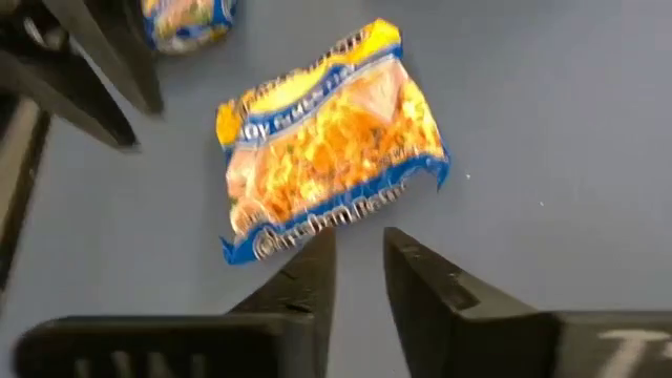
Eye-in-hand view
checking depth order, point x=65, y=70 or point x=666, y=286 nearer the camera? point x=666, y=286
checking depth order, point x=201, y=162 or the yellow-and-blue noodle packet seen at x=332, y=151 nearer the camera? yellow-and-blue noodle packet seen at x=332, y=151
What depth does the camera see point x=349, y=66 at in centimetres? 16
